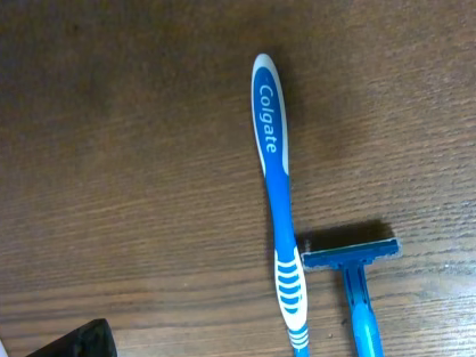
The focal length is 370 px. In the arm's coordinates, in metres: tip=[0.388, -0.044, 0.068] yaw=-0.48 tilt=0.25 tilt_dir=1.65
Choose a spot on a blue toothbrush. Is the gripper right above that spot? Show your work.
Blue toothbrush: at (272, 154)
Going straight down, the gripper lands at: (312, 252)
Gap right in the picture ≈ -0.016 m
Gap up in the picture ≈ 0.042 m
Picture right, in the arm's axes = (cos(yaw), sin(yaw)) = (cos(-0.48), sin(-0.48)) = (0.887, -0.462)
Picture up, in the arm's axes = (-sin(yaw), cos(yaw)) = (0.462, 0.887)
Move = gap right * picture right + gap up * picture up = -0.016 * (0.887, -0.462) + 0.042 * (0.462, 0.887) = (0.005, 0.045) m
New position = tip + move = (0.388, -0.044) + (0.005, 0.045) = (0.393, 0.001) m
Distance to move = sqrt(0.005^2 + 0.045^2) = 0.045 m
Lined up (within 0.02 m)? 0.045 >= 0.02, so no
